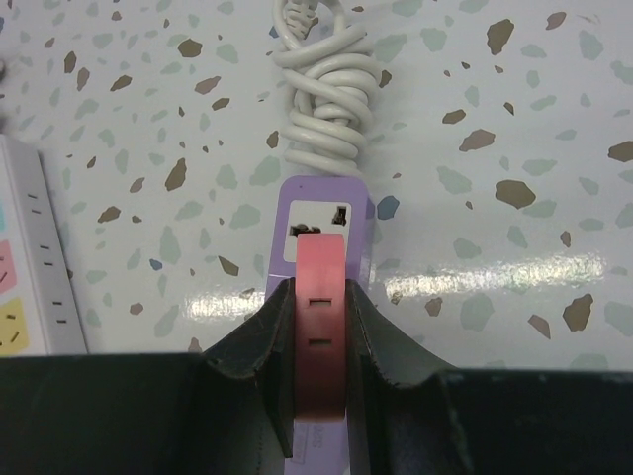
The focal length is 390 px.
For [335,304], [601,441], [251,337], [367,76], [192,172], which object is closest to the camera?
[601,441]

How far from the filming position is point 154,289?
0.258m

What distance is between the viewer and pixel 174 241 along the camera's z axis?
0.858 feet

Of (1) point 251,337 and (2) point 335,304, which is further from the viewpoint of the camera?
(2) point 335,304

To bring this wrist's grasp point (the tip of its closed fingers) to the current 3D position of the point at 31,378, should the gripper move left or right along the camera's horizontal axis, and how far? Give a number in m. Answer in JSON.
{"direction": "left", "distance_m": 0.024}

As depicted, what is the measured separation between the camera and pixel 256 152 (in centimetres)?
26.1

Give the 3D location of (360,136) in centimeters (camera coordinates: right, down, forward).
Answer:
(1.9, -5.7, 20.7)

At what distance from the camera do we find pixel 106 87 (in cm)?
30.5

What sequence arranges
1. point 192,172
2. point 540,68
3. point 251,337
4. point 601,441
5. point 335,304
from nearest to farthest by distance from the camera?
point 601,441
point 251,337
point 335,304
point 540,68
point 192,172

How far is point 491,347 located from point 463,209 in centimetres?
7.7

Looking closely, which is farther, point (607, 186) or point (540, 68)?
point (540, 68)

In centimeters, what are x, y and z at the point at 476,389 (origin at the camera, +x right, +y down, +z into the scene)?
(1.3, 1.2, 3.3)

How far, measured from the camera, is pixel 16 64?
1.098 ft

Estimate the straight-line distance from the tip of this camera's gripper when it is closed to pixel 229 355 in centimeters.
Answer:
7.2

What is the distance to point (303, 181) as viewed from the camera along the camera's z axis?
21.0cm

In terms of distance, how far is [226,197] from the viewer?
259 mm

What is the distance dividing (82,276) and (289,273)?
169mm

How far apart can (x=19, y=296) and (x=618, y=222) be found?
35.4 cm

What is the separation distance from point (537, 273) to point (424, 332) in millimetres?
68

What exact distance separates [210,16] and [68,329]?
0.810 feet

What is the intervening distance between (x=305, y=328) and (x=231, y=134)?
0.674ft

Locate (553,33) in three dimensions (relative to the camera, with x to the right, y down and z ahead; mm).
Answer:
(137, -126, 230)

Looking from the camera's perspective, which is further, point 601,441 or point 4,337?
point 4,337

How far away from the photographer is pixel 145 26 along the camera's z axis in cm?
30.9

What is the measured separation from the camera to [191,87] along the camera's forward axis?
0.285 meters

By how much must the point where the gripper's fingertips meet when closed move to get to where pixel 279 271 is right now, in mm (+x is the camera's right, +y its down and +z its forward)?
(-22, -3, 55)

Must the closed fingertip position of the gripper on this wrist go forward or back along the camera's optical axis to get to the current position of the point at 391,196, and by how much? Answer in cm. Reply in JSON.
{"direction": "forward", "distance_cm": 8.4}
